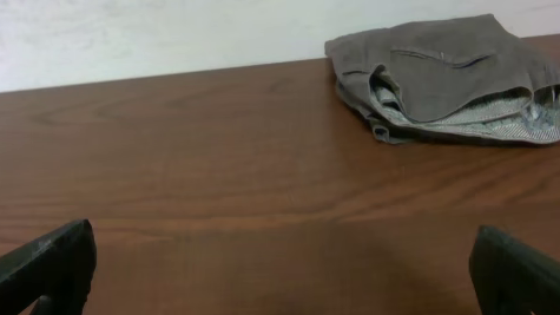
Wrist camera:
**Question:** What's the distance between the gripper's fingertips and the grey garment near (440, 78) (inches)? A rough figure will do. Answer in JSON.
**Answer:** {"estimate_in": 15}

